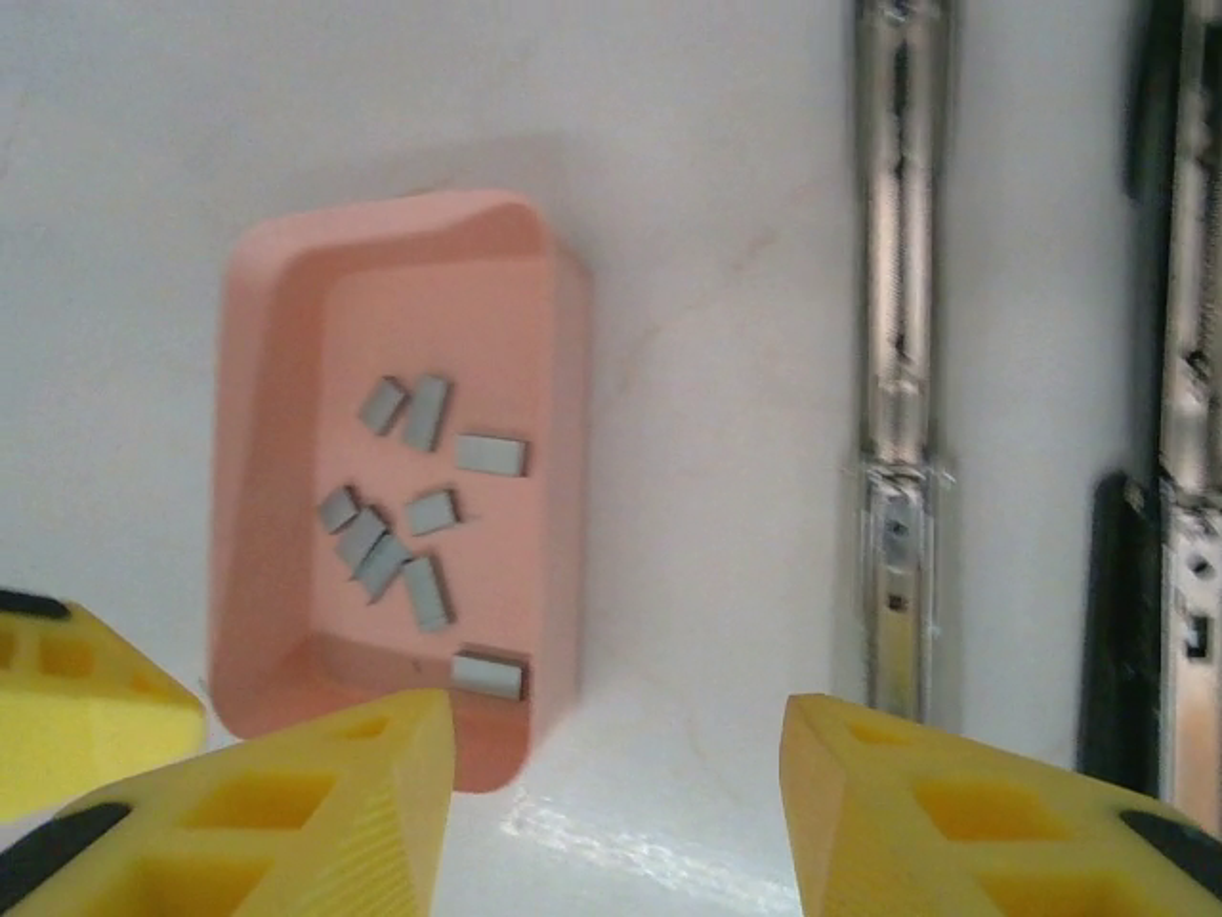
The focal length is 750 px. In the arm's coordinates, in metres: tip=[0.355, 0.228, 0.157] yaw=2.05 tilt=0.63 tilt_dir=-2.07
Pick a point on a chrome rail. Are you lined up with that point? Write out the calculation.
Chrome rail: pixel (898, 383)
Where the gripper would land if it went straight down: (794, 589)
Error right in the image ≈ 0.030 m
Error up in the image ≈ 0.059 m
Image right, in the arm's axes = (cos(yaw), sin(yaw)) = (cos(2.05), sin(2.05)) = (-0.461, 0.887)
Image up, in the arm's axes = (-sin(yaw), cos(yaw)) = (-0.887, -0.461)
Move = error right × image right + error up × image up = 0.030 × (-0.461, 0.887) + 0.059 × (-0.887, -0.461) = (-0.066, -0.001) m
Target = tip + move = (0.355, 0.228) + (-0.066, -0.001) = (0.289, 0.227) m
Distance to move = √((-0.066)² + (-0.001)²) = 0.066 m
Lined up (within 0.02 m)? 0.066 ≥ 0.02, so no
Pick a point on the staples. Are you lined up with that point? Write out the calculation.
Staples: pixel (440, 511)
Where the gripper would land if it went straight down: (794, 589)
Error right in the image ≈ -0.124 m
Error up in the image ≈ 0.022 m
Image right, in the arm's axes = (cos(yaw), sin(yaw)) = (cos(2.05), sin(2.05)) = (-0.461, 0.887)
Image up, in the arm's axes = (-sin(yaw), cos(yaw)) = (-0.887, -0.461)
Move = error right × image right + error up × image up = -0.124 × (-0.461, 0.887) + 0.022 × (-0.887, -0.461) = (0.038, -0.120) m
Target = tip + move = (0.355, 0.228) + (0.038, -0.120) = (0.393, 0.108) m
Distance to move = √(0.038² + (-0.120)²) = 0.126 m
Lined up (within 0.02 m)? 0.126 ≥ 0.02, so no
